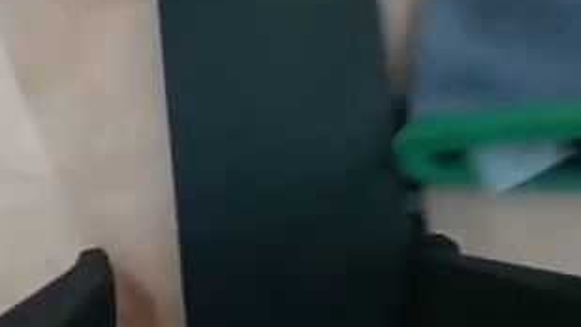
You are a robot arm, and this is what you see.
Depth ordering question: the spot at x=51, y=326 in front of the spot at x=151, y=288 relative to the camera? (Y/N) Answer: Y
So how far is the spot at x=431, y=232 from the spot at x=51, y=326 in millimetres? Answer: 98
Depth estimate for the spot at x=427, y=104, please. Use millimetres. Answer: 131
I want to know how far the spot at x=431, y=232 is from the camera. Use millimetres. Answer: 147
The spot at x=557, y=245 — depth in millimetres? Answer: 149
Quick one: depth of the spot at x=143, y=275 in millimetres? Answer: 141
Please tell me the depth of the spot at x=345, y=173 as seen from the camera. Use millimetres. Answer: 139
